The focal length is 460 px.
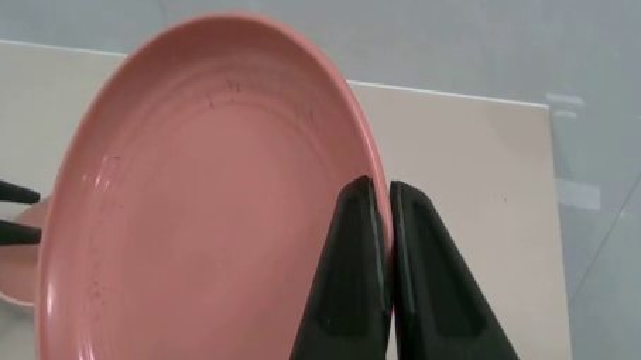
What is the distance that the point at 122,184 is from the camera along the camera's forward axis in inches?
8.23

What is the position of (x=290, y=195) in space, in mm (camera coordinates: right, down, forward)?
(-10, 5, 159)

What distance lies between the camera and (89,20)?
32.43 inches

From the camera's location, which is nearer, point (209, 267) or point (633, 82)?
point (209, 267)

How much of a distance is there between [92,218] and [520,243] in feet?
1.393

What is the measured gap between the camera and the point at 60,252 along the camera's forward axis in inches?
8.18

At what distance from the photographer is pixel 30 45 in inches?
35.57

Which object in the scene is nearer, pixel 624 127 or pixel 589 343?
pixel 624 127

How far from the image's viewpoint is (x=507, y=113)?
26.47 inches

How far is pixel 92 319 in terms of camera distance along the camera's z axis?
20.1cm

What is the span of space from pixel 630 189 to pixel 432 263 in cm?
76.3

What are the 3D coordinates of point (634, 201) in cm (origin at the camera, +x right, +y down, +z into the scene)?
(50.7, 3.3, 71.3)

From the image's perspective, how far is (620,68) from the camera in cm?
59.6

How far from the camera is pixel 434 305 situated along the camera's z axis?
0.287ft

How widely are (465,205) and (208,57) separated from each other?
0.427m

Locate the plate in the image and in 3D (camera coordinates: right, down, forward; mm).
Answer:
(181, 237), at (-55, 23, 187)

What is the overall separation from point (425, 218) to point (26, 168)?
65.5cm
